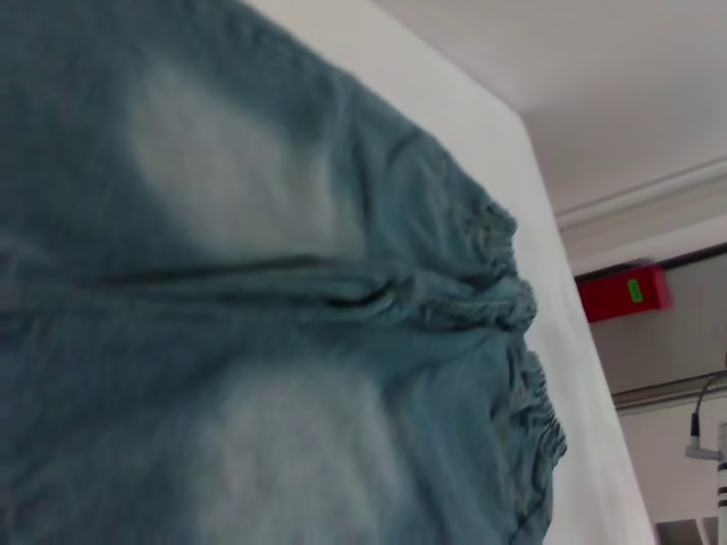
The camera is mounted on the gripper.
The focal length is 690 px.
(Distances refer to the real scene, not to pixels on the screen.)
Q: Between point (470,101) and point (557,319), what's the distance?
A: 0.245m
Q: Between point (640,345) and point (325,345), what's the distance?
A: 1.670m
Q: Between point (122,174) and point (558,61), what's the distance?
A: 0.606m
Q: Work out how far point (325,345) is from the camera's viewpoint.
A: 0.356m
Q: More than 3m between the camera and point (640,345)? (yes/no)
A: No
